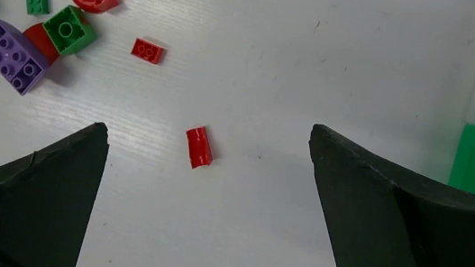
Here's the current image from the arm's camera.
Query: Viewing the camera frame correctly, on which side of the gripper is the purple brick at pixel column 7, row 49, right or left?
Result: Left.
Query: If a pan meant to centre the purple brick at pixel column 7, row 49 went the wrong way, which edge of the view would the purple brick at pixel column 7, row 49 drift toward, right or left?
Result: Left.
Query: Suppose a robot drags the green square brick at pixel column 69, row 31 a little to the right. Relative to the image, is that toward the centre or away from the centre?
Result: Toward the centre.
